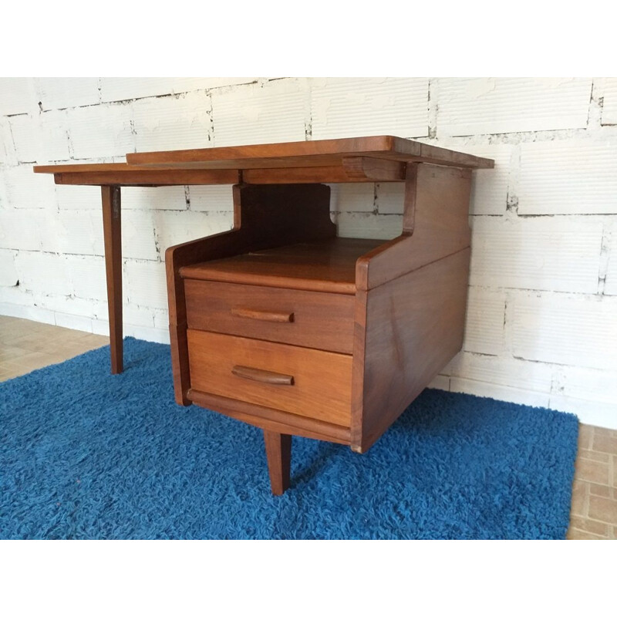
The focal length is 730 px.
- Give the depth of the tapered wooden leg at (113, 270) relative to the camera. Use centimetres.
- That's 274.0 centimetres.
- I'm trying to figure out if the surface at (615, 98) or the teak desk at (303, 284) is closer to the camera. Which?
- That would be the teak desk at (303, 284).
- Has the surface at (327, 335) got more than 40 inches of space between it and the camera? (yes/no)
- yes
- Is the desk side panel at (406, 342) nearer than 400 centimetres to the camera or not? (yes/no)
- yes
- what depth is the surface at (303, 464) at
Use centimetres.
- Close to 208.0 centimetres.
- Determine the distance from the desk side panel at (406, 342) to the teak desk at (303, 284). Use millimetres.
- 333 millimetres
